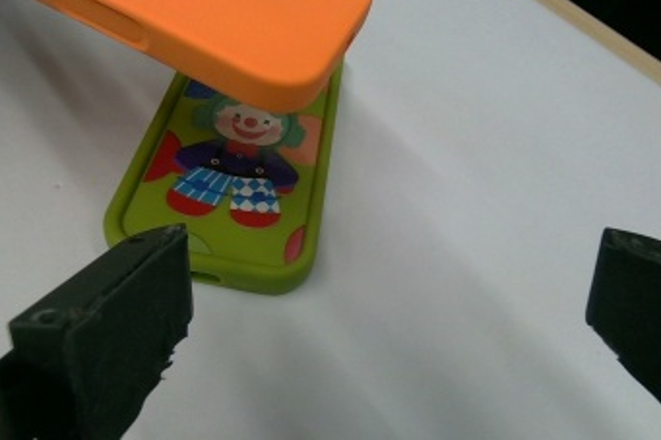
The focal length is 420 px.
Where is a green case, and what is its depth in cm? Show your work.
Location: (225, 175)
Opposite edges: (132, 159), (324, 185)
Apparent size = √((324 − 132)² + (185 − 159)²) = 194 px
Physical size ≈ 7.4 cm
Depth = focal length × physical size / apparent size = 420 × 7.4 / 194 = 16.0 cm
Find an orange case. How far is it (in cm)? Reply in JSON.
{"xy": [254, 31], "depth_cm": 10.7}
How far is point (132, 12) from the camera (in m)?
0.100
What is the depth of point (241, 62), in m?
0.100
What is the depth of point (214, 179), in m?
0.165
